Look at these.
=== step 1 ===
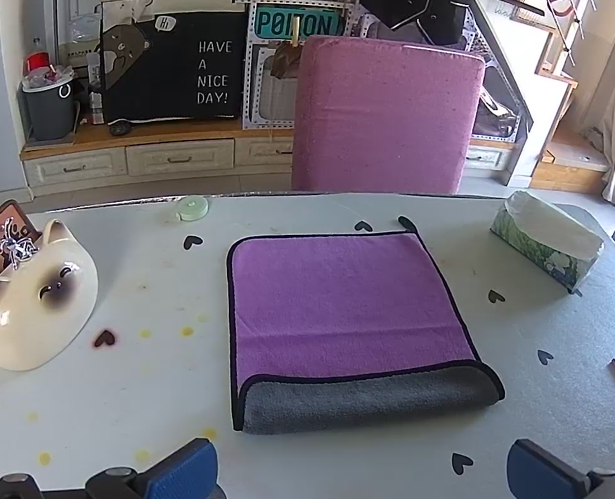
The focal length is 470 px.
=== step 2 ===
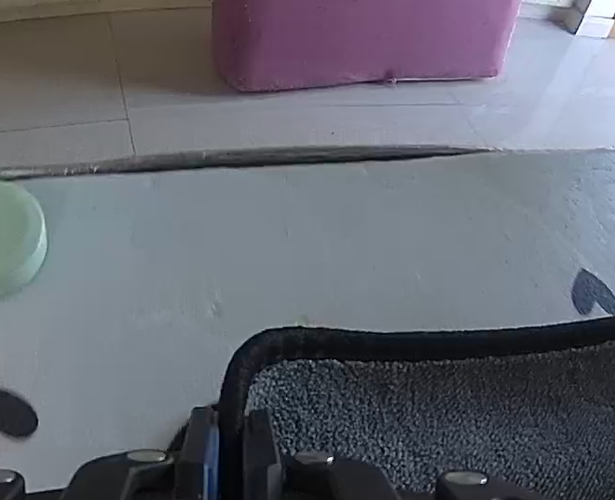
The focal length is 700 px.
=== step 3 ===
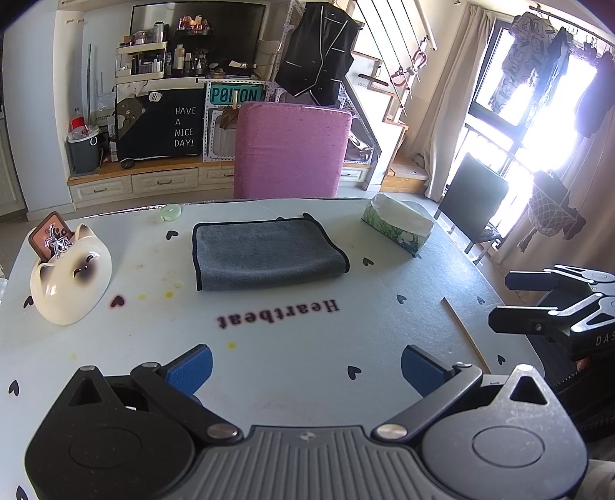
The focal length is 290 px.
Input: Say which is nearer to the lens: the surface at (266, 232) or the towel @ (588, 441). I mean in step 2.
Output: The towel @ (588, 441).
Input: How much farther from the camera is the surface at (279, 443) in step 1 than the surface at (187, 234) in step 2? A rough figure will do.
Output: 16 cm.
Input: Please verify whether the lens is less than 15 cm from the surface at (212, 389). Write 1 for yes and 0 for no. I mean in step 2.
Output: 0
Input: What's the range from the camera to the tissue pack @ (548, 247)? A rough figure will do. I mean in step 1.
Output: 65 cm.
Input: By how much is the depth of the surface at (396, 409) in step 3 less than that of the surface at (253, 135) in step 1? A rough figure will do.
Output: 162 cm.
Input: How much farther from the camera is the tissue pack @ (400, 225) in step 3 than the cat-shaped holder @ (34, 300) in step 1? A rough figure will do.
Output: 22 cm.
